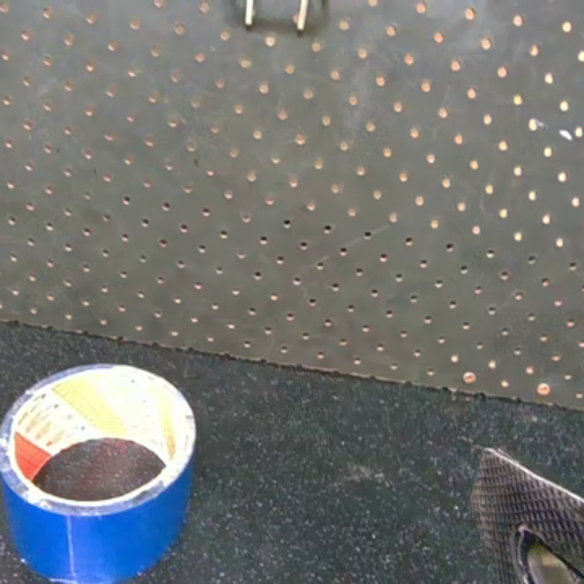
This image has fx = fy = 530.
by how far is the tape roll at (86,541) above or below the gripper axis in the wrist cam image
Down 11.2cm

how far sideways is the tape roll from the tool tip
Left 5.8cm

Check whether the pegboard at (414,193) sits less than 10cm away from the jaw tips. Return a boolean.
False

Estimate the camera's range to the tape roll.
21.1cm

